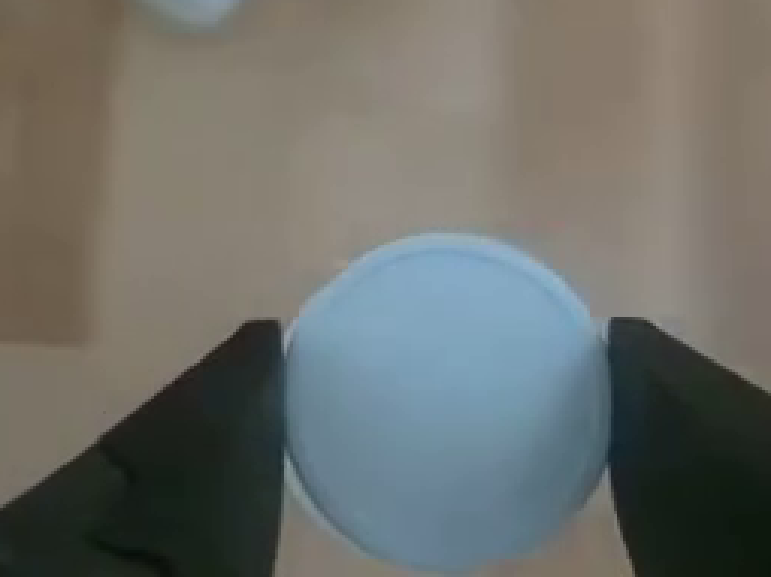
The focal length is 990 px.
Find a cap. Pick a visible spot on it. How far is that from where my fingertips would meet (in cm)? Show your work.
Where the fingertips would meet: pixel (446, 358), depth ≈ 10.9 cm
Cap: pixel (445, 345), depth ≈ 10.3 cm
Ahead = object depth − fingertip depth = 10.3 − 10.9 = -0.6 cm
Right of the fingertips ≈ -0.1 cm
Down from the fingertips ≈ -0.2 cm
Straight-line distance = √(ahead² + right² + down²) = √((-0.6)² + (-0.1)² + (-0.2)²) = 0.6 cm
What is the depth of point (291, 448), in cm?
10.1
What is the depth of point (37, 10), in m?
0.227
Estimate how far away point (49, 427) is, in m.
0.209
